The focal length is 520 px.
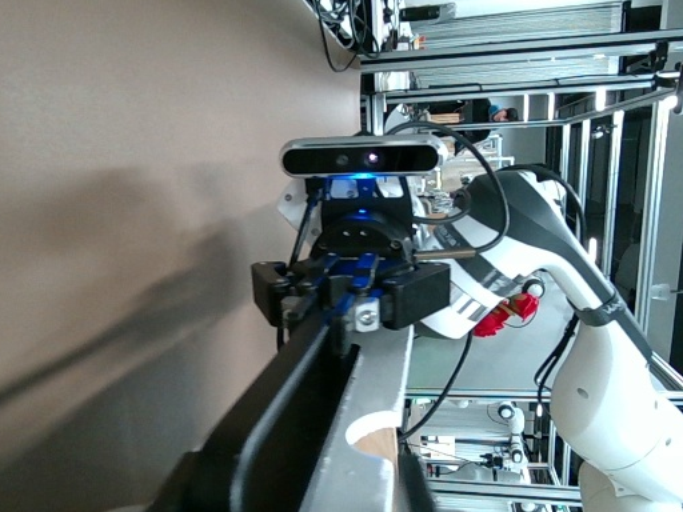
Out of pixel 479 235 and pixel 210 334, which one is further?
pixel 479 235

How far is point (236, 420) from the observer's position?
0.464 ft

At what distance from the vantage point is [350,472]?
161 mm

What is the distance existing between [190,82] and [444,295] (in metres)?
0.281

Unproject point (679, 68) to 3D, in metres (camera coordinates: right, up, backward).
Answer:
(0.738, 0.408, -1.148)

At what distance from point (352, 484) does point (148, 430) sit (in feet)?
0.832

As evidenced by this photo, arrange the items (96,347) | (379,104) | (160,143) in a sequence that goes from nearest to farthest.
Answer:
(96,347), (160,143), (379,104)

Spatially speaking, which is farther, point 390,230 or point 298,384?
point 390,230

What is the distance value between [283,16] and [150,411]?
0.555 meters

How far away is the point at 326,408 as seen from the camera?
0.203m

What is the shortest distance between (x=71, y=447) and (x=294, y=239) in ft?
1.567

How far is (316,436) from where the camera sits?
18.3cm

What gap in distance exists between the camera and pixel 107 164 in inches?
12.78

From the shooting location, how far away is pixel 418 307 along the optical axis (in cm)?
29.2

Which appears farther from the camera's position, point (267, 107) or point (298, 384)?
point (267, 107)

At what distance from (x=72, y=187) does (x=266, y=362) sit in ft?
1.185

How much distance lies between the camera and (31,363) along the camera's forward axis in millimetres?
257

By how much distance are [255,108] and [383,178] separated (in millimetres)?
302

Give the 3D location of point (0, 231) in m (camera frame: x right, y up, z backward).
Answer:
(-0.162, 0.012, -0.243)

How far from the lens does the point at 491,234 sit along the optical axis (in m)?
0.501

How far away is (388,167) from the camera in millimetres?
337

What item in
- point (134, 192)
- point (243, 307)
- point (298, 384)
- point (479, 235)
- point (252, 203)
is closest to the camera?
point (298, 384)

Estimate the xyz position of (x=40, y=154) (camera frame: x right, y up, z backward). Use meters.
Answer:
(-0.157, 0.053, -0.269)
